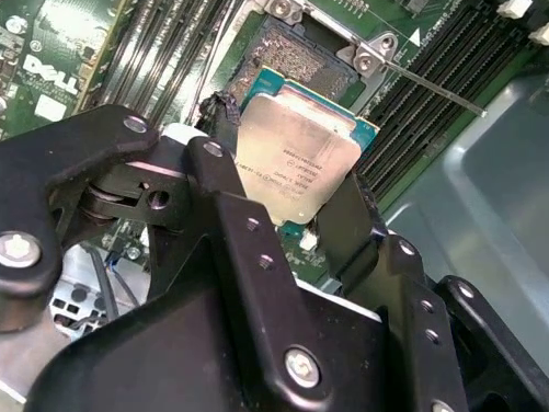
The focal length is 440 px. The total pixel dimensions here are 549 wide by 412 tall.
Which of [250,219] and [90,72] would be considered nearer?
[250,219]

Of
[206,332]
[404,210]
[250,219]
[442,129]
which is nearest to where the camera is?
[206,332]

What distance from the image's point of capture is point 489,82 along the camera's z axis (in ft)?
0.69

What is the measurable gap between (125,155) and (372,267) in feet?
0.24

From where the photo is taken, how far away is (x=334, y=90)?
21.1 cm

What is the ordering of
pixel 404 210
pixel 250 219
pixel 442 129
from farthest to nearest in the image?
pixel 404 210 > pixel 442 129 > pixel 250 219

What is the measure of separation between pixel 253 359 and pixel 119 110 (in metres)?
0.07

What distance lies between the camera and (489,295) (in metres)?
0.18

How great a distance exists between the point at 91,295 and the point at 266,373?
28.4 cm

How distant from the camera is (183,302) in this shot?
0.07m

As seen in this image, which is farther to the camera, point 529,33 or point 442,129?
point 442,129

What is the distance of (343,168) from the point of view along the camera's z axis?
0.505 feet

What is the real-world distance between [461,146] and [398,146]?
3.4 cm

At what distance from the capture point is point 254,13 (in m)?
0.19

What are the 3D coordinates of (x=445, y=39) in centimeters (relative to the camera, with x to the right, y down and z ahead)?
(7.8, -7.6, 19.7)

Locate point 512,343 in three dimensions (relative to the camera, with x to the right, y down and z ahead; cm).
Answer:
(5.7, 3.3, 10.8)

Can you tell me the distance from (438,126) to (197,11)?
0.429 feet

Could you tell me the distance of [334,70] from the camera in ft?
0.68

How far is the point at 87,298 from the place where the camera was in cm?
30.7

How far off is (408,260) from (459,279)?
17 millimetres

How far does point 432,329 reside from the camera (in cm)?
9.2

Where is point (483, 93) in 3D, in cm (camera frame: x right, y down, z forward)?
(10.3, -5.6, 21.6)
